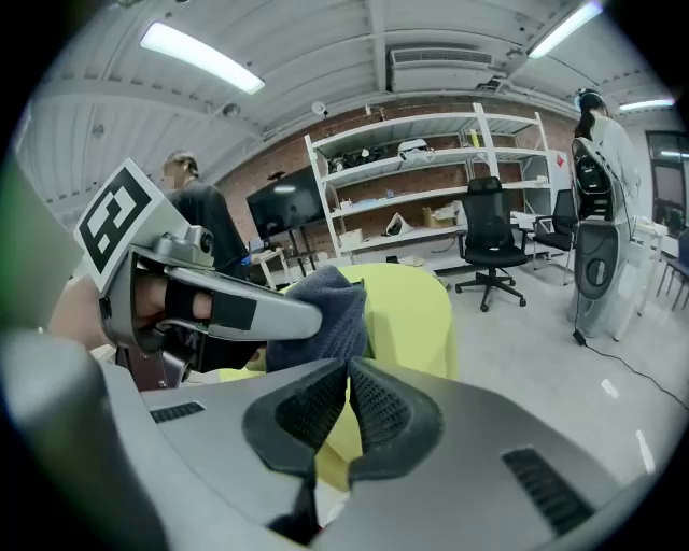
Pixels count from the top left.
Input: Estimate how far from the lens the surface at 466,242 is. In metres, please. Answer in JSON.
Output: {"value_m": 1.47}
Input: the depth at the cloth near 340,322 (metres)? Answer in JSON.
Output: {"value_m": 0.13}
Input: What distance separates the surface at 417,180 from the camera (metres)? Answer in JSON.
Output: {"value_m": 2.08}
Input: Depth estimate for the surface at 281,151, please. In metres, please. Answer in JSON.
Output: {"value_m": 2.20}
